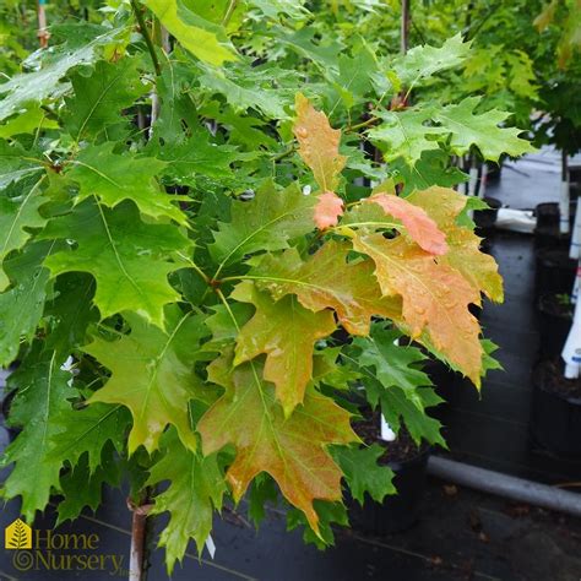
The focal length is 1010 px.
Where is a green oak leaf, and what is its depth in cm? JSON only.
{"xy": [119, 258], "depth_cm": 78.4}
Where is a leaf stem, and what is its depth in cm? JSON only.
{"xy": [227, 308], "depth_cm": 83.3}
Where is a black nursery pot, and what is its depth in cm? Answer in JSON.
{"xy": [397, 503], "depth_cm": 196.7}
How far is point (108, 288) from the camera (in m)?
0.76
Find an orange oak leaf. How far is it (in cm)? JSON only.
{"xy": [275, 436], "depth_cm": 80.7}
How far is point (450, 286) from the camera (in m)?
0.78
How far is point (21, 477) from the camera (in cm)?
93.3
